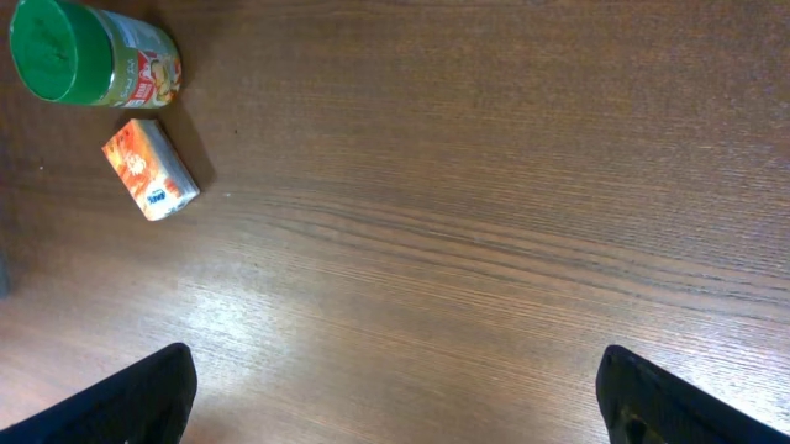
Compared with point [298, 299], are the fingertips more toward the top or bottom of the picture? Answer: bottom
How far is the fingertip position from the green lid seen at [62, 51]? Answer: about 12 in
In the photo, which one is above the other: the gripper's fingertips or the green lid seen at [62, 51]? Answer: the green lid seen at [62, 51]
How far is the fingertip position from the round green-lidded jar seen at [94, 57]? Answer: about 11 in
